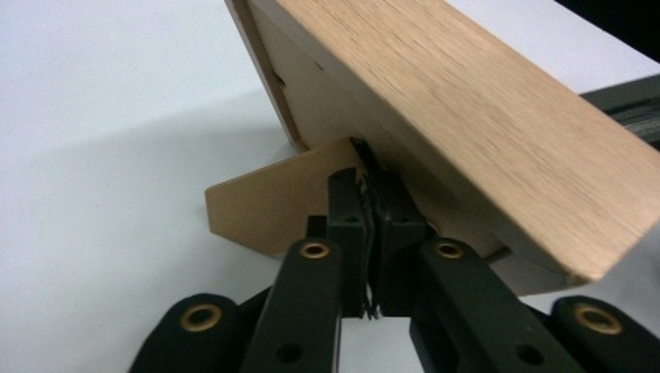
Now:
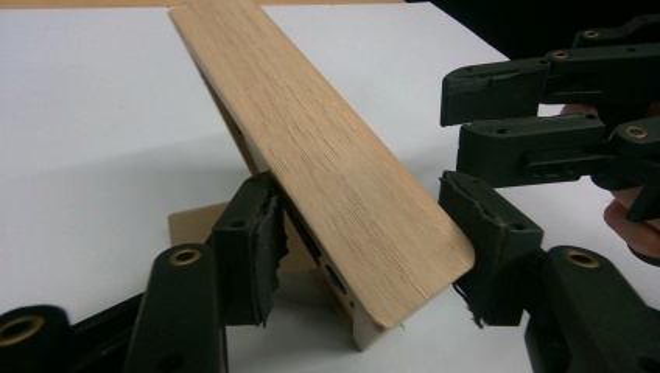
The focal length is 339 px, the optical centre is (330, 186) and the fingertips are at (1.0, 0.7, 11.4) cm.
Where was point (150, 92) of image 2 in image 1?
[163, 52]
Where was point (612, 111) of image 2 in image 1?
out of view
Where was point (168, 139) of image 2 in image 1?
[190, 102]
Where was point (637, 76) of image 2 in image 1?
out of view
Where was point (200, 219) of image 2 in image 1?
[240, 191]
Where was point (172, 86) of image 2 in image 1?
[185, 44]
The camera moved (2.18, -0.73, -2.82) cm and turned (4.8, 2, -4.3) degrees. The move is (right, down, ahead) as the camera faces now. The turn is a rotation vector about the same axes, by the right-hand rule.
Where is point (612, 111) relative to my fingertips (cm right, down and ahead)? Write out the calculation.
Same point in image 1: out of view, so can't triangulate
Depth ~ 13.8 cm
Right of the camera = (x - centre x) * depth / focal length = (612 - 330) * 13.8 / 339 = 11.5 cm
Down from the camera = (y - centre y) * depth / focal length = (111 - 186) * 13.8 / 339 = -3.1 cm
Offset = (right, down, depth) - fingertips = (11.5, -3.1, 13.8) - (1.0, 0.7, 11.4) = (10.5, -3.8, 2.4) cm
Is that point where the fingertips would close? no
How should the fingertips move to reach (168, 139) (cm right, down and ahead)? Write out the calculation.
Same point in image 1: (190, 102)
Lens distortion: small
With the camera's turn undone = (190, 102) rotated by (-4.8, -2, 4.3) degrees = (184, 120)
Disparity in y = 120 - 139 = -19 px
Pixels from centre = 120 - 186 = -66 px
Depth = (focal length * move down - pixels from centre * move ahead) / disparity = (339 * (-0.73) - (-66) * (-2.82)) / (-19) = (-247.47 - 186.12) / (-19) = -433.59 / (-19) = 22.8 cm
Right of the camera = (x - centre x) * depth / focal length = (168 - 330) * 22.8 / 339 = -10.9 cm
Down from the camera = (y - centre y) * depth / focal length = (139 - 186) * 22.8 / 339 = -3.2 cm
Offset = (right, down, depth) - fingertips = (-10.9, -3.2, 22.8) - (1.0, 0.7, 11.4) = (-11.9, -3.9, 11.4) cm
Is that point where the fingertips would close? no
